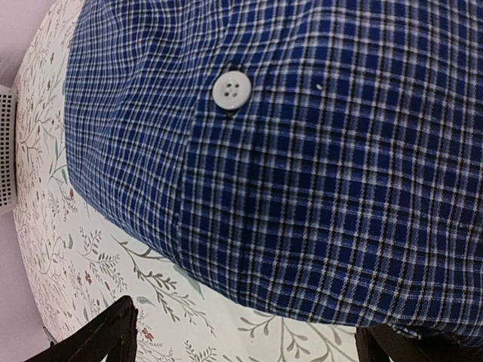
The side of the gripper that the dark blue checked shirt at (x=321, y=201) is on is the right.
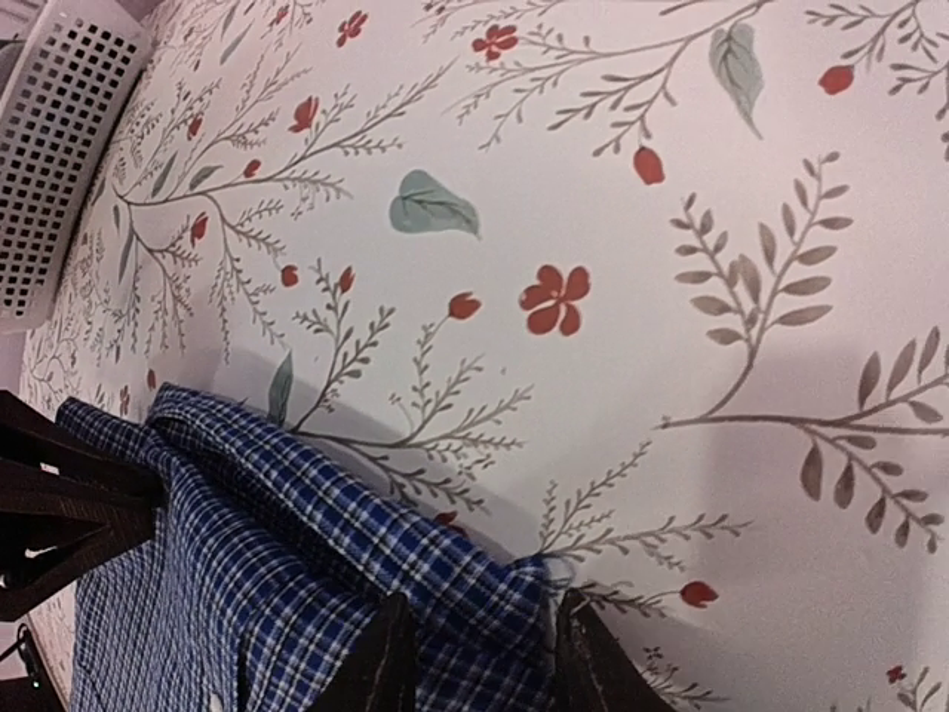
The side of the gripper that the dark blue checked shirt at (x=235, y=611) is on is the left.
